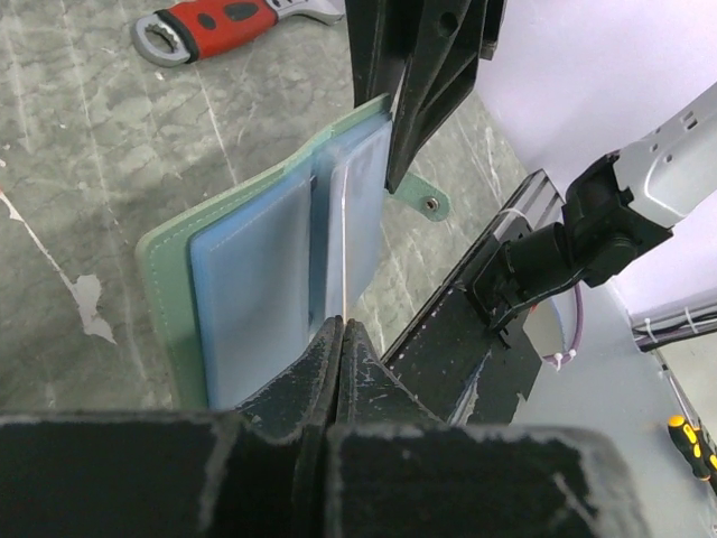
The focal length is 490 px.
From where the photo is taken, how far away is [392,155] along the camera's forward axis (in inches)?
9.14

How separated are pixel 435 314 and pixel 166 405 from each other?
227 millimetres

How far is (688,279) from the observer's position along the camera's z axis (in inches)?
27.43

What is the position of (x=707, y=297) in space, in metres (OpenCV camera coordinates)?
(0.501, 0.041, 0.678)

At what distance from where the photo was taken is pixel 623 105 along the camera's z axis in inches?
25.28

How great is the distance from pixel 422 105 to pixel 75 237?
0.171m

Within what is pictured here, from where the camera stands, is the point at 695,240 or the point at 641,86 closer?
the point at 641,86

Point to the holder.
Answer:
(252, 269)

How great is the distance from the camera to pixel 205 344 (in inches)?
5.02

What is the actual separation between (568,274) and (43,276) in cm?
40.8

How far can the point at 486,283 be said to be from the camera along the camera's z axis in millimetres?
450

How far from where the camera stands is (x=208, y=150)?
29.4cm

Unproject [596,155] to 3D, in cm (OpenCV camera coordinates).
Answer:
(34.4, -16.4, 69.0)

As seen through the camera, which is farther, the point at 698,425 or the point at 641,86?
the point at 698,425

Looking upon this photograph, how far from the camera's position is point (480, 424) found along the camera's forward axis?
1.195 feet

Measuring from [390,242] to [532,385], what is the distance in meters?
0.197

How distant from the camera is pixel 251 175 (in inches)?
12.25

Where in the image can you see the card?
[344, 252]

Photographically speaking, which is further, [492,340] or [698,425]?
[698,425]
